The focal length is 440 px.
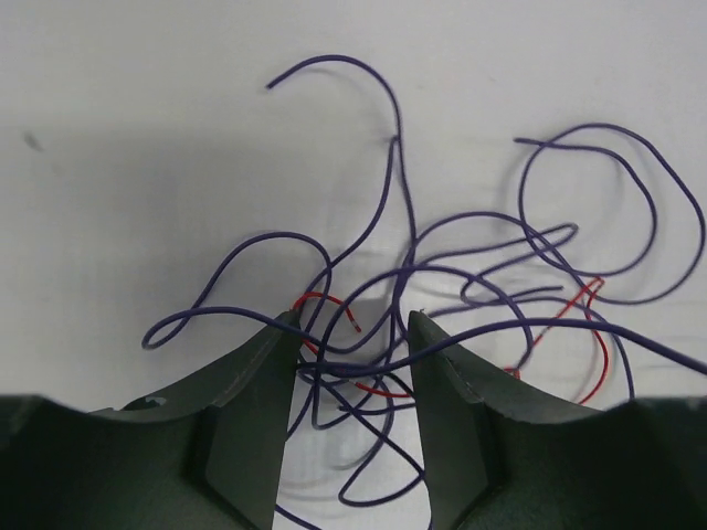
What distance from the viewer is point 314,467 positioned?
0.161 metres

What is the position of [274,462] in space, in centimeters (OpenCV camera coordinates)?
(-2.1, 4.9, 11.2)

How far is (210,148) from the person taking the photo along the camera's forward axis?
0.149 metres

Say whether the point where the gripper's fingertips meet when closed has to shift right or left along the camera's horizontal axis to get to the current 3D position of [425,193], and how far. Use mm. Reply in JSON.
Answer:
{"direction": "right", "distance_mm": 28}

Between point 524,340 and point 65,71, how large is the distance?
191mm

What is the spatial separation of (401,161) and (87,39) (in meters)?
0.113

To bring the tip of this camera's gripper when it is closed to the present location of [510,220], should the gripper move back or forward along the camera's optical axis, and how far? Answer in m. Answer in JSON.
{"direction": "forward", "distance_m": 0.023}

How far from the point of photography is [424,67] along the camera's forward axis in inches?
6.40

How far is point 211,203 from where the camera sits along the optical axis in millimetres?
150

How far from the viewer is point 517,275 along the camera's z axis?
174mm

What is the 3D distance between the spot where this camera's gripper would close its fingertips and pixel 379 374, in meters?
0.028

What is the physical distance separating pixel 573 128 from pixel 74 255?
0.193 metres

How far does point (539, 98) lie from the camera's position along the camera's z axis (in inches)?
6.79

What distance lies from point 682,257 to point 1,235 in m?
0.264

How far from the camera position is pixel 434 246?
0.166m

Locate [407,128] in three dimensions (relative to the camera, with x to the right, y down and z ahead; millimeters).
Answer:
(19, -54, 162)

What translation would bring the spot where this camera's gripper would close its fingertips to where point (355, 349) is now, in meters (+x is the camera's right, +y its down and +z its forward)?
(0.001, 0.012, 0.013)

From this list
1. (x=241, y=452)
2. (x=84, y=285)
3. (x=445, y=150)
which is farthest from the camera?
(x=445, y=150)

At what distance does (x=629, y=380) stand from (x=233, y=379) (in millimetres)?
176

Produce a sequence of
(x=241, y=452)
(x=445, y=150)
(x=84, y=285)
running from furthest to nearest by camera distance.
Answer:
(x=445, y=150) → (x=84, y=285) → (x=241, y=452)

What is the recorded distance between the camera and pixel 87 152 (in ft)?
0.466

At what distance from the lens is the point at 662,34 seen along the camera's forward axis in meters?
0.183

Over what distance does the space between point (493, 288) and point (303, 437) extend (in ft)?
0.304

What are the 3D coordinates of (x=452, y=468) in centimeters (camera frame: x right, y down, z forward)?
(1.9, 3.8, 8.3)

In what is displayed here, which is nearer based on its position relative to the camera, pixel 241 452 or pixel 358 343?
pixel 241 452

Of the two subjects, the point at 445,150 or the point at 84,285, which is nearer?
the point at 84,285

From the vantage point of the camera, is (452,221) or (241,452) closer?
(241,452)
